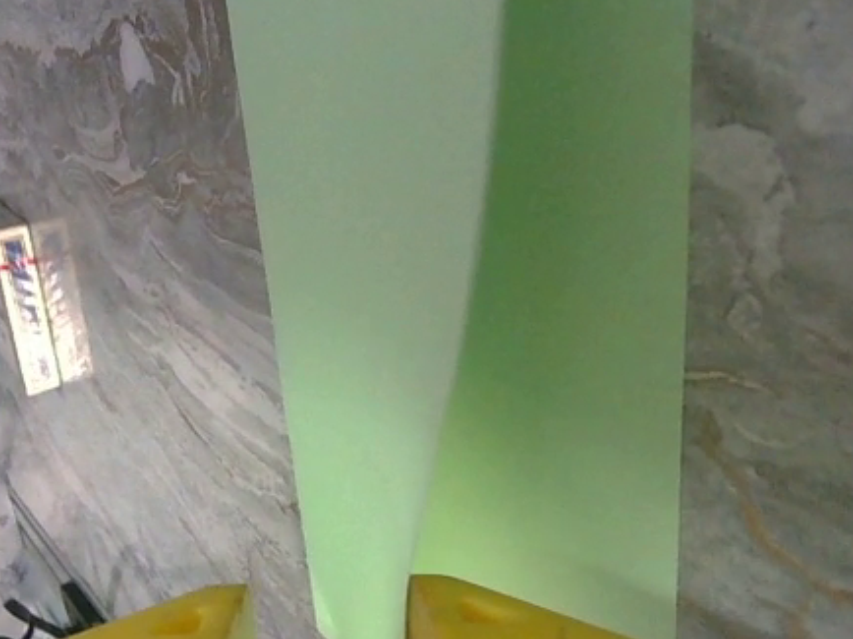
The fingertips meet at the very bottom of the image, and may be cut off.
Give me the in-plane correction for aiming the gripper at the green sheet located at (401, 83). Tell me briefly.
It needs 1.2cm to the right and 5.5cm up.

What's the along-axis gap between the gripper tips and the green sheet located at (401, 83)? Tell me briefly.
The green sheet located at (401, 83): 5.8cm.

